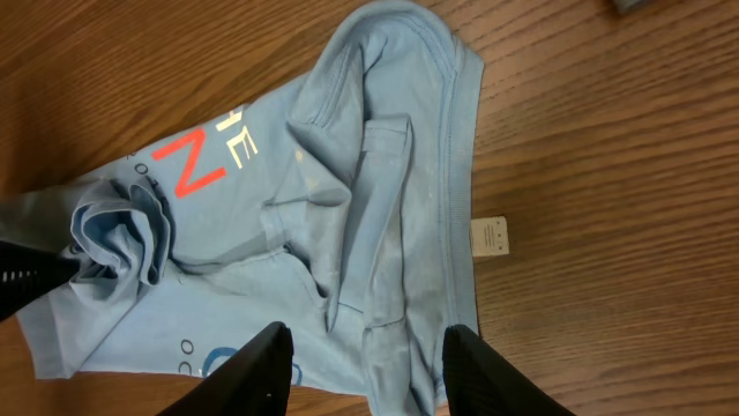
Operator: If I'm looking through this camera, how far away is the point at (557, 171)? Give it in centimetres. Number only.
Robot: 23.7
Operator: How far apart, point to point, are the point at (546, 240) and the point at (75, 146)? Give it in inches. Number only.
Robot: 16.1
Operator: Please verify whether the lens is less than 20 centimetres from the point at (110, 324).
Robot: No.
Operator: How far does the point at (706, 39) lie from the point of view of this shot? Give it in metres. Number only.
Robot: 0.204
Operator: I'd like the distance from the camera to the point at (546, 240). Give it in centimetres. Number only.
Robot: 24.6
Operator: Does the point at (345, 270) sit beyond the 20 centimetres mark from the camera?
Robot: Yes.
